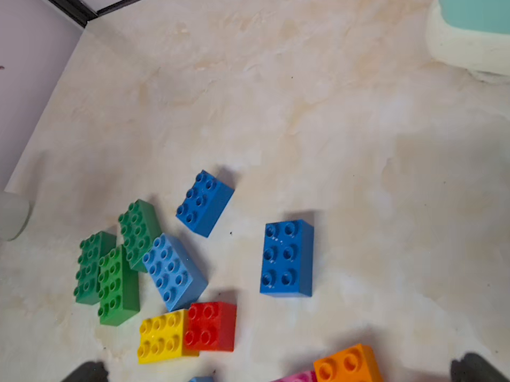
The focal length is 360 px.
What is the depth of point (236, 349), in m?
0.275
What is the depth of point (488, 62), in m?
0.222
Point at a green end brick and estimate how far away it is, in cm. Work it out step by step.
Position in the image: (138, 223)
Endpoints: (122, 238), (161, 233)
Apparent size = sqrt((161 - 122)**2 + (238 - 233)**2) = 39 px
Actual size ~ 4.3 cm
Depth = focal length * actual size / apparent size = 360 * 4.3 / 39 = 39.7 cm
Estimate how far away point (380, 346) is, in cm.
22.1
